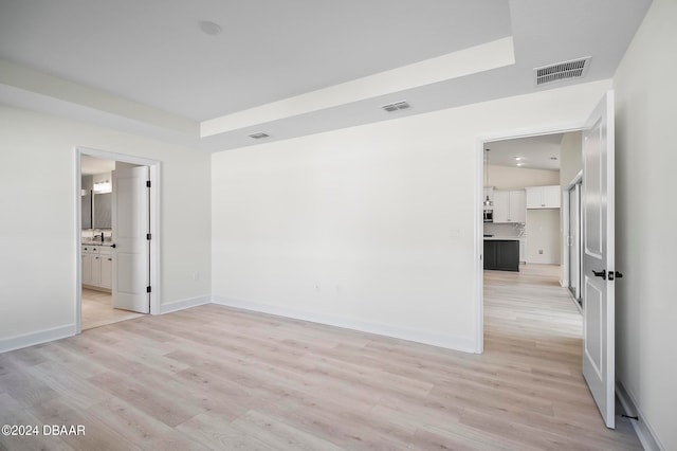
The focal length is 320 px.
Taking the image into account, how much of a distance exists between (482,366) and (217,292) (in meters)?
4.23

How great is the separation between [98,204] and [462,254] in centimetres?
816

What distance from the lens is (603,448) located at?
190 centimetres

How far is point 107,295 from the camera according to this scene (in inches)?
238

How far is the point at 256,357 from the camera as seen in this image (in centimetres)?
323

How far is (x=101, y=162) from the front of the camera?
6.41 meters

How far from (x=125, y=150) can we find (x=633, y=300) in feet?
18.3

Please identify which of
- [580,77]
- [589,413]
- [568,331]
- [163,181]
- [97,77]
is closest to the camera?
[589,413]

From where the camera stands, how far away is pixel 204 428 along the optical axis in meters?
2.10

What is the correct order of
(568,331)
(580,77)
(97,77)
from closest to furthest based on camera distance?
(580,77) < (97,77) < (568,331)

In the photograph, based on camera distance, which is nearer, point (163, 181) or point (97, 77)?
point (97, 77)

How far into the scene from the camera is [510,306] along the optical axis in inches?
207

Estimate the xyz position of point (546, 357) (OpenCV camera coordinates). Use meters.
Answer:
(2.07, 1.31, 3.22)

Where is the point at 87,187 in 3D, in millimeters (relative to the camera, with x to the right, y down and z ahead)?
(-6262, -936, 8055)

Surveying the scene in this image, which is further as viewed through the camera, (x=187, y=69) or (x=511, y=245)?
(x=511, y=245)

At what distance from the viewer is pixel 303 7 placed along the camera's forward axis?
2.25 m

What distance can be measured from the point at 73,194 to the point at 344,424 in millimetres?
4013

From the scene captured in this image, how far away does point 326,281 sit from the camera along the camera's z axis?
4375mm

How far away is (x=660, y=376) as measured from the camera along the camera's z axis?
175 cm

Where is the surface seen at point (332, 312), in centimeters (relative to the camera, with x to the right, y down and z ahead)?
(-8, 116, 429)

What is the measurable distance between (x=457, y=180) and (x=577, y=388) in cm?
208

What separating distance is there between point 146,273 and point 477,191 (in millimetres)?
4652

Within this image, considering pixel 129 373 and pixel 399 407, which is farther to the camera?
pixel 129 373
